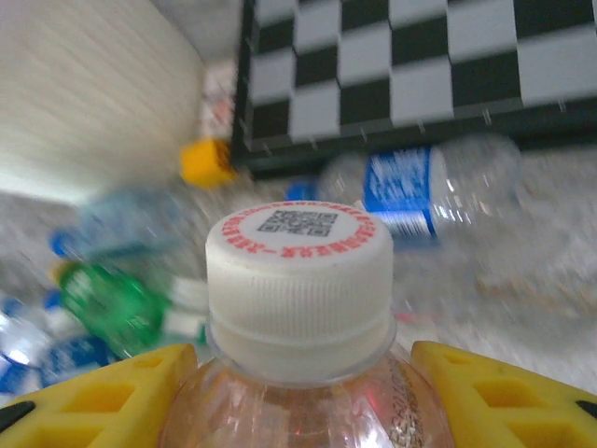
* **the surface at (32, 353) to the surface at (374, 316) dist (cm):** 50
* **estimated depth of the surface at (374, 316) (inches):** 3
